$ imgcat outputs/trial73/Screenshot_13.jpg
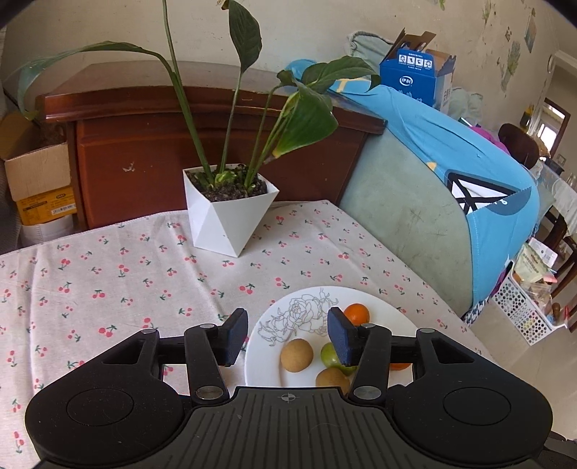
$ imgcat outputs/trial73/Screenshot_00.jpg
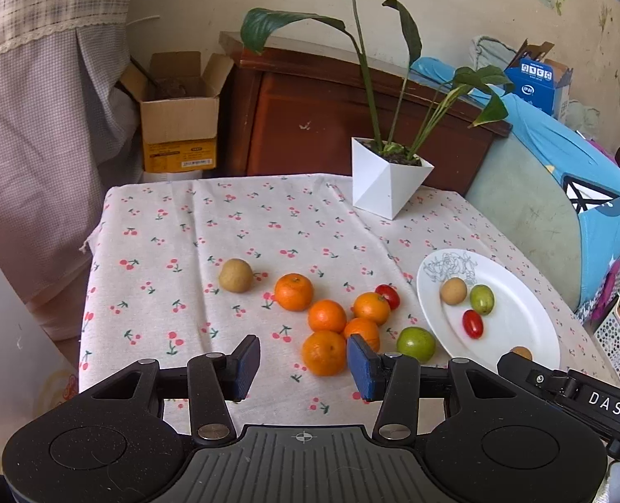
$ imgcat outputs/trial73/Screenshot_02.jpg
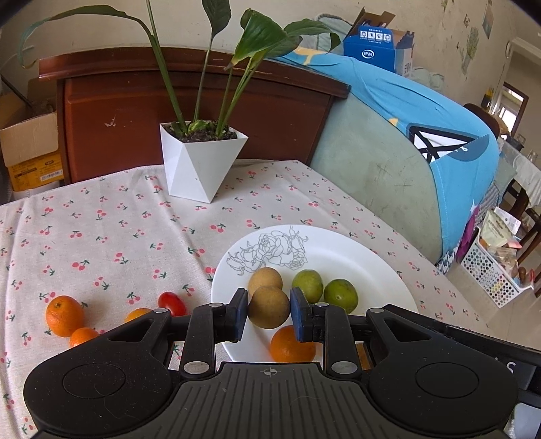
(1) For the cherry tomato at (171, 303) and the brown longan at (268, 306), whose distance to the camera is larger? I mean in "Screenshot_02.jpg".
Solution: the cherry tomato
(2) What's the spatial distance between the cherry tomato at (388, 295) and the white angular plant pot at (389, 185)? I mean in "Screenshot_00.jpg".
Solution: 6.1 inches
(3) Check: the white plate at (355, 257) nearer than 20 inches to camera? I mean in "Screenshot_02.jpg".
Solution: yes
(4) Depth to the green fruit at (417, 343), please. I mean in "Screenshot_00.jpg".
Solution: 8.7 inches
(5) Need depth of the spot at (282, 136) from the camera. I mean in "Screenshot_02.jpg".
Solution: 16.7 inches
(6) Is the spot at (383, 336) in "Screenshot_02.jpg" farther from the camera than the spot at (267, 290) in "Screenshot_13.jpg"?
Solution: no
